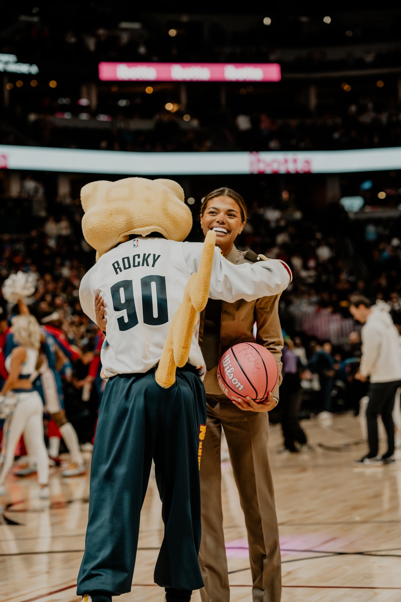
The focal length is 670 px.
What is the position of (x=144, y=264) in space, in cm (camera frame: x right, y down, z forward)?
(-22, -15, 269)

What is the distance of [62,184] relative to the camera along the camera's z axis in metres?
24.0

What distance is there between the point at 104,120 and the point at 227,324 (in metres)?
21.6

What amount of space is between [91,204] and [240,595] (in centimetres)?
219

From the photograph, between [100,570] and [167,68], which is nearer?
[100,570]

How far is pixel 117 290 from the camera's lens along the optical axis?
8.77 ft

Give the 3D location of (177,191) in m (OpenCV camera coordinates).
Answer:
(-0.10, -0.49, 3.00)

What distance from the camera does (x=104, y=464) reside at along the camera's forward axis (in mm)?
2562

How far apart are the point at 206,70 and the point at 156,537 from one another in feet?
72.2

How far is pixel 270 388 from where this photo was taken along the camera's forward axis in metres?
2.95

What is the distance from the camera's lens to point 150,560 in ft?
14.2

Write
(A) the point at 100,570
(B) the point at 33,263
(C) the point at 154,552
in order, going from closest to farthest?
(A) the point at 100,570 < (C) the point at 154,552 < (B) the point at 33,263

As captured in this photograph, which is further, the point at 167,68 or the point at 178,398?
the point at 167,68

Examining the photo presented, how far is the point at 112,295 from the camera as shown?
106 inches

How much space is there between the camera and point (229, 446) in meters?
3.19

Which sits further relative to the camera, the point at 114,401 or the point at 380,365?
the point at 380,365

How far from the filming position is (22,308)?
706 cm

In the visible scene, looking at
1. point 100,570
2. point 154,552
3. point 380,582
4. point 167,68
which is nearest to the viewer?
point 100,570

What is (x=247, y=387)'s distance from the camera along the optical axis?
2.90 m

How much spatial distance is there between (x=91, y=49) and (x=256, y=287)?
23.6 meters

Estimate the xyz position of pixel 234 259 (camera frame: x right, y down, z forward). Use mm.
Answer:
(162, -200, 3197)

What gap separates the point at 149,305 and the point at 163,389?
33 centimetres

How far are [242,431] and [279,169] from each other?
21045 millimetres
